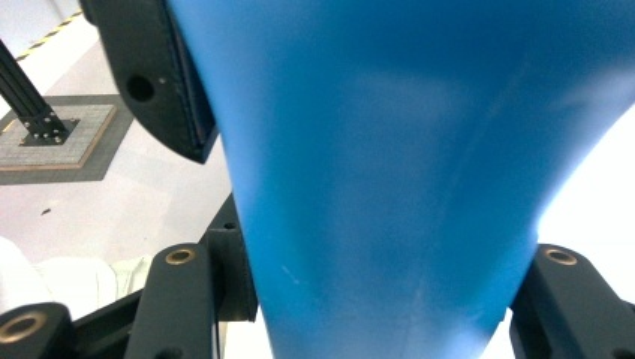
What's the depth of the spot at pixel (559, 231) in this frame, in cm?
It's about 30.9 cm away.

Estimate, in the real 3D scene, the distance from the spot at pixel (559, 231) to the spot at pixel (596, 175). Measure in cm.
Estimated: 10.9 cm.

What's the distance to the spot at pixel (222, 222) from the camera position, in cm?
Roughly 8.8 cm.

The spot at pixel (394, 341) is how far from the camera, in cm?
That's 6.6 cm.

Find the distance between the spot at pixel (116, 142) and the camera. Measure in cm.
Depth: 43.2 cm.

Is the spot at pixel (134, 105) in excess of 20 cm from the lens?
Nope.

